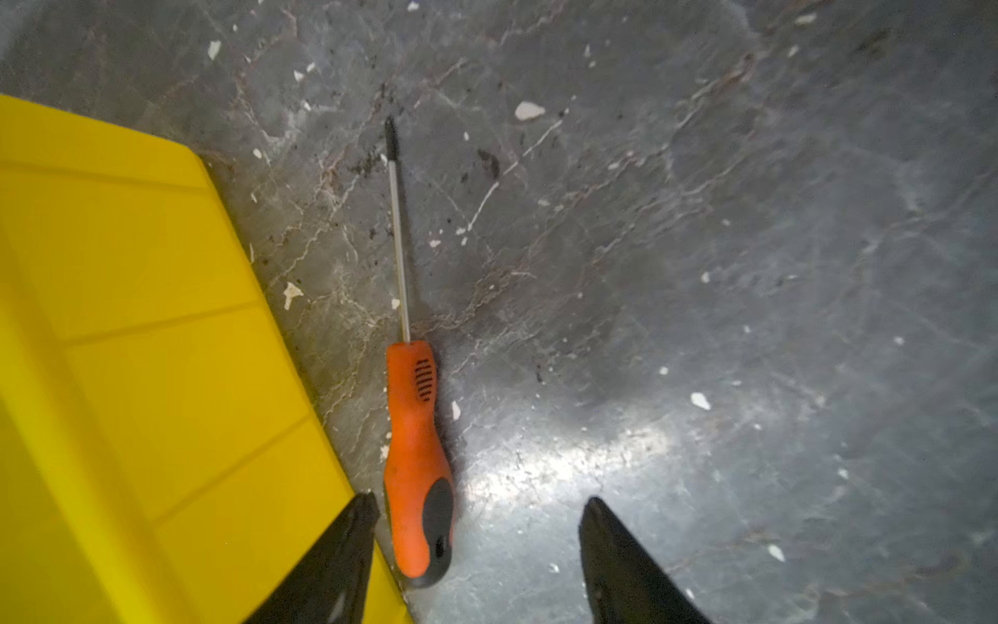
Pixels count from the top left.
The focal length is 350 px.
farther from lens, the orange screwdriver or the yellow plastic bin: The orange screwdriver.
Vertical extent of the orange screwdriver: 2.4 cm.
